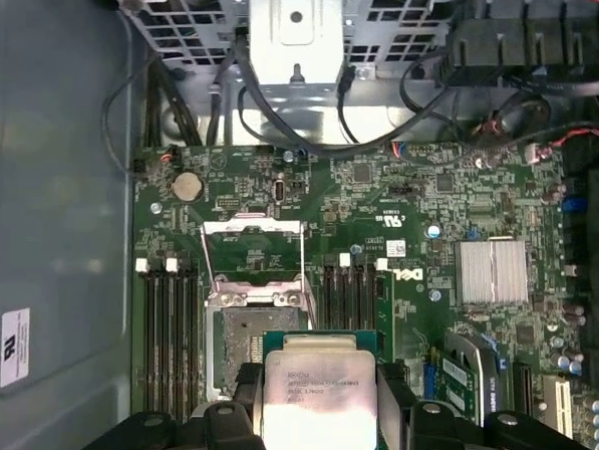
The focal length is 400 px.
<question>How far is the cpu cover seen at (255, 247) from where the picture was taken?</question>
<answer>27.9 cm</answer>
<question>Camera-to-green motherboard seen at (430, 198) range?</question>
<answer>28.0 cm</answer>
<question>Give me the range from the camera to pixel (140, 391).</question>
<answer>27.2 cm</answer>
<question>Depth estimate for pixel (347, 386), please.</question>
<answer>15.1 cm</answer>
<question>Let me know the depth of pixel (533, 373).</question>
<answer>27.2 cm</answer>
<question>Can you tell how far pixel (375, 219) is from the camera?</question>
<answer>28.0 cm</answer>
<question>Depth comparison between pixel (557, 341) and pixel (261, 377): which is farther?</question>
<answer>Pixel (557, 341)</answer>
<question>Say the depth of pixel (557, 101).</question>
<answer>28.4 cm</answer>
